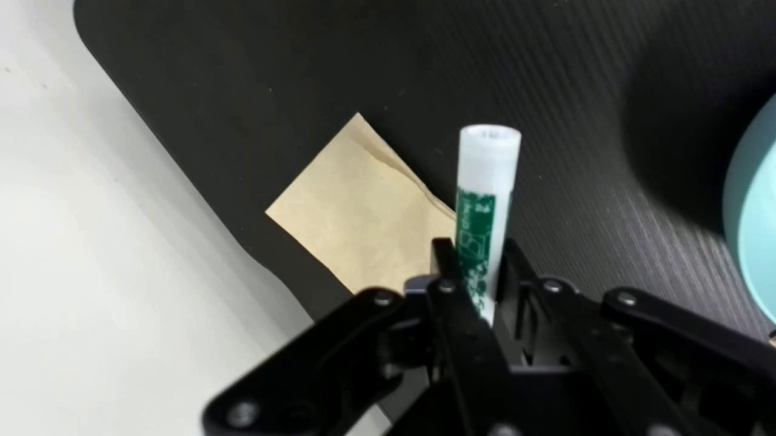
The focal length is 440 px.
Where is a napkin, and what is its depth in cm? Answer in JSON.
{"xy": [364, 212], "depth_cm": 31.4}
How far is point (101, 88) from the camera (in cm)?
38.7
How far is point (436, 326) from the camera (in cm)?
10.5
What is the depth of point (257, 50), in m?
0.287
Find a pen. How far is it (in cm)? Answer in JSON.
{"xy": [481, 175], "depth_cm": 13.2}
